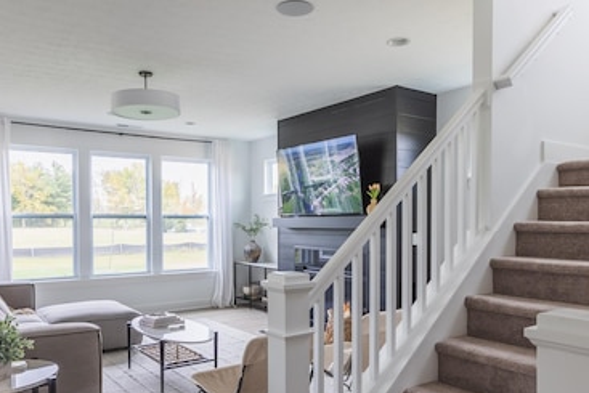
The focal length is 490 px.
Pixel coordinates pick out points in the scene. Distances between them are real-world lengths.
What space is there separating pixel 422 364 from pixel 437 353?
101mm

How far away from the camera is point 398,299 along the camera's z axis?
4606 mm

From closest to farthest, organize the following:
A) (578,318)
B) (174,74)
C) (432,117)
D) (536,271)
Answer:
(578,318), (536,271), (174,74), (432,117)

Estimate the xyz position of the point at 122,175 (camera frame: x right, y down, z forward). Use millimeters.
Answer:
(-2527, -295, 7203)

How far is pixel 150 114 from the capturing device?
13.7 feet

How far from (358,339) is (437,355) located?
1.58 ft

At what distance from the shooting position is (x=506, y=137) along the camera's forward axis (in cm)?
279

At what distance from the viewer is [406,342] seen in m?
2.26

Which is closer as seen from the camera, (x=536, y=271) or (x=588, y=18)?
(x=536, y=271)

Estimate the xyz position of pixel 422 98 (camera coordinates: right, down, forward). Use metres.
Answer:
(1.36, -1.02, 5.32)

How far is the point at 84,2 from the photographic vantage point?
297 centimetres

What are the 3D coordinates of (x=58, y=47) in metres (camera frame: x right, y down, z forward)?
(-1.77, -1.11, 3.73)

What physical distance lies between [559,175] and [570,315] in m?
2.42

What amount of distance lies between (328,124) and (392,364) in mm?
4042

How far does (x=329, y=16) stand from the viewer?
3270 mm

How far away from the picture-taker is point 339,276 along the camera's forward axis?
6.80 ft

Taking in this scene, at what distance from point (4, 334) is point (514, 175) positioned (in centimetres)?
285

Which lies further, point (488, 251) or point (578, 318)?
point (488, 251)

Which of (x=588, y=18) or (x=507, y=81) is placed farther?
(x=588, y=18)

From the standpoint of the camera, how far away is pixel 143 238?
24.0 feet

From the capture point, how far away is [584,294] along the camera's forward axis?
2287mm

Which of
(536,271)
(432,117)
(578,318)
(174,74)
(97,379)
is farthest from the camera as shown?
(432,117)

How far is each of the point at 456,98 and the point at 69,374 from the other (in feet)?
14.3
